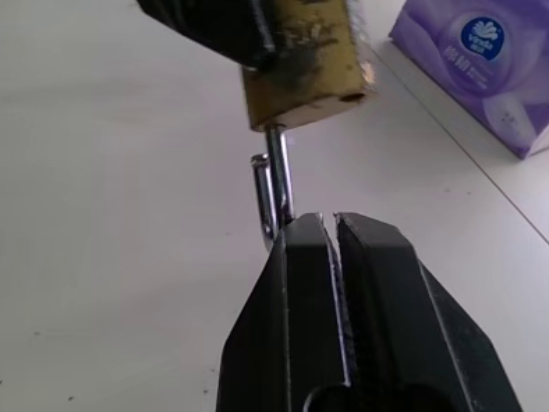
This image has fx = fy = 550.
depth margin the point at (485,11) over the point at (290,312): 24.2 centimeters.
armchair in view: N.
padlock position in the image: (308,46)
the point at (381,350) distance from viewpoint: 6.4 centimeters.
